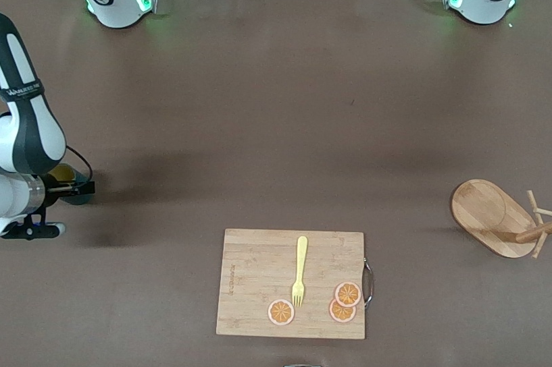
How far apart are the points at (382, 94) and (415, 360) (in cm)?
65.7
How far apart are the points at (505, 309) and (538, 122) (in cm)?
49.4
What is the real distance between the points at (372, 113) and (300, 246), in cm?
40.7
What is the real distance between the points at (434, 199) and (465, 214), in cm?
8.0
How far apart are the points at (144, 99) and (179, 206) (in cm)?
32.4
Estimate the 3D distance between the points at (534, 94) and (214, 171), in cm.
87.5
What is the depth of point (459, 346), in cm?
97.8
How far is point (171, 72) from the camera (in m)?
1.24
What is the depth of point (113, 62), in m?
1.25
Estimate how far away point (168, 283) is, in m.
1.04
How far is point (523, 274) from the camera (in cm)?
102.9
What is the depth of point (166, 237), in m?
1.07
